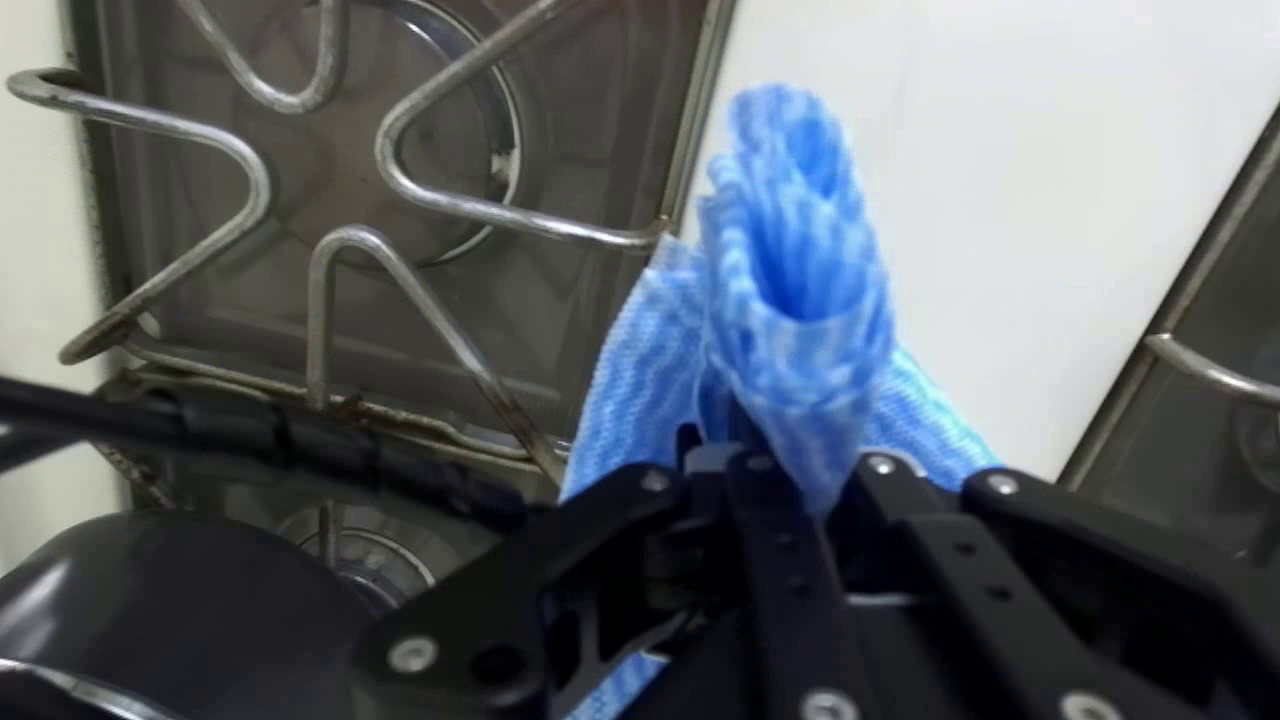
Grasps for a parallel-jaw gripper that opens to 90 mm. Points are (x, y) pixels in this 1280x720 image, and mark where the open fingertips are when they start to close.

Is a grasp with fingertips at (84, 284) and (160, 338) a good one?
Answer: No

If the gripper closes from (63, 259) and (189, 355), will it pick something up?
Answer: No

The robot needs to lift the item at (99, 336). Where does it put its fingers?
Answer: [[60, 316], [151, 352]]

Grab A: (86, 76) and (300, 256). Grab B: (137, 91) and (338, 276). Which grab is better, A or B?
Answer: A

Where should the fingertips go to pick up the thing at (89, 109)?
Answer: [[155, 60], [279, 265]]

